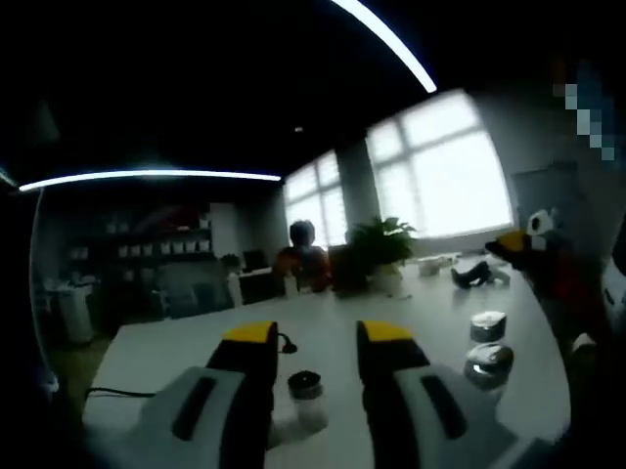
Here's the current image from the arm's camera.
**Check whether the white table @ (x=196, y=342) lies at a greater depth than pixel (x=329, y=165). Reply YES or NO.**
NO

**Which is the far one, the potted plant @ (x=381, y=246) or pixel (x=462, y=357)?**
the potted plant @ (x=381, y=246)

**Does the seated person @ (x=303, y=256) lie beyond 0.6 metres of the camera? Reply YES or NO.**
YES

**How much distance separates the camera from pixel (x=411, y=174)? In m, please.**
2.509 metres

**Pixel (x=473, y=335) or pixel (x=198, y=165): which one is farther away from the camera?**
pixel (x=198, y=165)

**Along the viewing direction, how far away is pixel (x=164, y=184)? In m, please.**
3.833 metres

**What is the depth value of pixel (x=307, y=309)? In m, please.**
0.842 metres

